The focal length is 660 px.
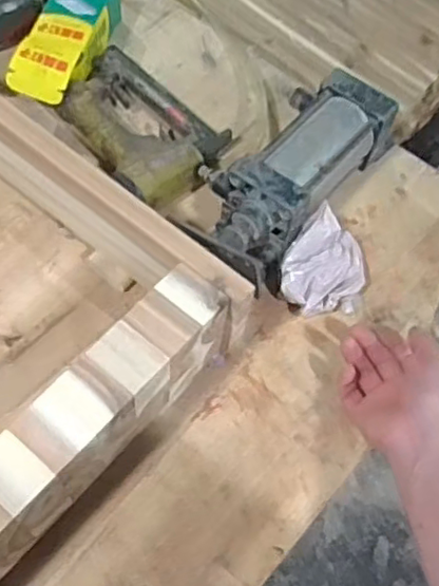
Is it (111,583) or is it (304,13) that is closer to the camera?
(111,583)

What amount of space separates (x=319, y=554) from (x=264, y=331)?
861 millimetres

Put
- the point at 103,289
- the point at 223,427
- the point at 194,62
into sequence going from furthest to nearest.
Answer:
the point at 194,62
the point at 103,289
the point at 223,427

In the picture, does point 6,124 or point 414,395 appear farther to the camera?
point 6,124

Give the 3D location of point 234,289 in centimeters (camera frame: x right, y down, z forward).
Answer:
(1.2, -0.1, 52.8)

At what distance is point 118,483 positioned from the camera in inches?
21.72

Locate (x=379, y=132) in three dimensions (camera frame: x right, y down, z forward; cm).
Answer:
(15.1, -15.0, 66.6)

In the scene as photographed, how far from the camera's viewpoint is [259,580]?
0.517 meters

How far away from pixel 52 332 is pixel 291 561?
90.0 centimetres

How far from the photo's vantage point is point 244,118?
29.36 inches

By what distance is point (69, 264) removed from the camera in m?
0.650

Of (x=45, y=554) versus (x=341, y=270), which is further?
(x=341, y=270)

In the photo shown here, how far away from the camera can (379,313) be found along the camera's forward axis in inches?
25.66

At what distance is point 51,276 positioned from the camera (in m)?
0.642

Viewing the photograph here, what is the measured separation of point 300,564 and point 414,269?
2.779 ft

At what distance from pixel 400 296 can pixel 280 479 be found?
0.222 m

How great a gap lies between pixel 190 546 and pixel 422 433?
204 millimetres

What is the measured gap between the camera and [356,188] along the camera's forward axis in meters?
0.720

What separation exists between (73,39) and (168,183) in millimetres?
195

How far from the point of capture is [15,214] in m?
0.672

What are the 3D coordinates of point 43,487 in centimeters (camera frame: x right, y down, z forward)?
(-12.1, 13.4, 44.1)

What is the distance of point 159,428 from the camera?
0.577 metres

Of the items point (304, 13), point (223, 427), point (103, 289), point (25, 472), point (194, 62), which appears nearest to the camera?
point (25, 472)
